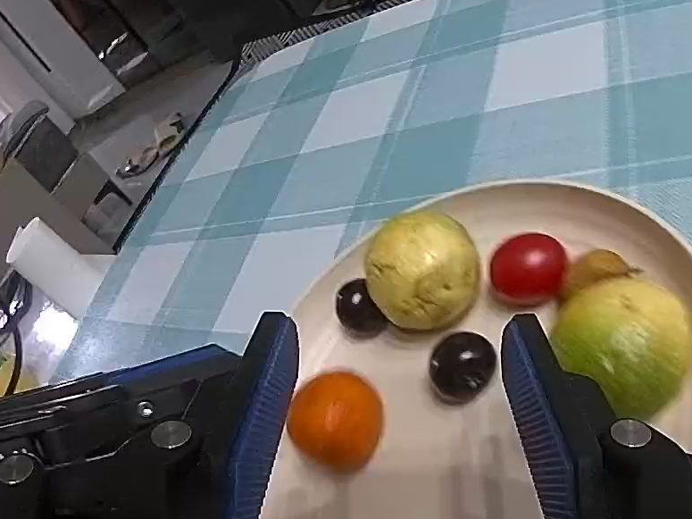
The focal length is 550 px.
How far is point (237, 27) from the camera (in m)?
2.115
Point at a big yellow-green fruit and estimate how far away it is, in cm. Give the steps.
Pixel: (423, 271)
Opposite edges: (413, 211), (431, 333)
Size in pixels = √((431 − 413)² + (333 − 211)²) = 123 px
Real size ≈ 4.9 cm
Distance from the camera = focal length × real size / size in pixels = 550 × 4.9 / 123 = 21.9 cm
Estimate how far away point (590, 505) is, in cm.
6.6
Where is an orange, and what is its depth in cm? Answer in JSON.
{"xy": [336, 420], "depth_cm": 18.8}
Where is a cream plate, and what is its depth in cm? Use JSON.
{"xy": [481, 489], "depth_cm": 17.4}
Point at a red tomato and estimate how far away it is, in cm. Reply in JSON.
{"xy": [528, 266], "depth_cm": 20.4}
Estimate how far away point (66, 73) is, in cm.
282.4
